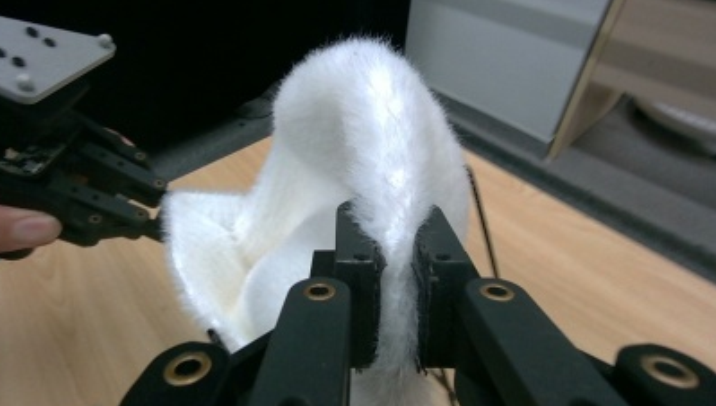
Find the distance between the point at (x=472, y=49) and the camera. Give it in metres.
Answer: 1.46 m
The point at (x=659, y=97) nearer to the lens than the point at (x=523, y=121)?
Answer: yes
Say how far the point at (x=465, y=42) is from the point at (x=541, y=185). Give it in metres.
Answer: 0.60 m
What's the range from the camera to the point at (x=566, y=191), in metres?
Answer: 1.34 m
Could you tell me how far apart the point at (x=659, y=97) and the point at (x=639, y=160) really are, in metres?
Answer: 0.40 m
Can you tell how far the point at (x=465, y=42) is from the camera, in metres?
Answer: 1.47 m
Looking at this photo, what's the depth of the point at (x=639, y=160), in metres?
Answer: 1.45 m
